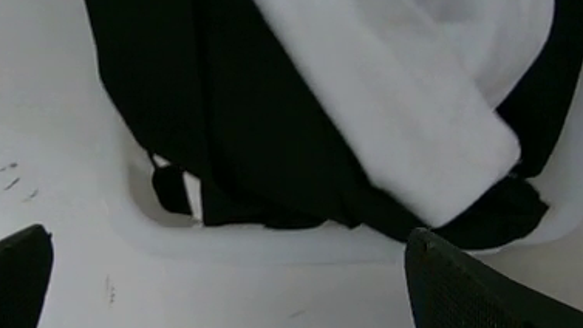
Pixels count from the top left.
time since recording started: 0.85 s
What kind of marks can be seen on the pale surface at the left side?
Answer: There are a few small, dark scuff-like marks on it.
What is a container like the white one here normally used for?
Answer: Holding or storing things
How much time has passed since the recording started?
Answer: 0.85 s
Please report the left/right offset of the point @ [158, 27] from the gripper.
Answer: 3.2 cm to the left
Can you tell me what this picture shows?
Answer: It shows black and white fabric piled in a white container on a pale surface, with dark gripper fingers at the lower edges.
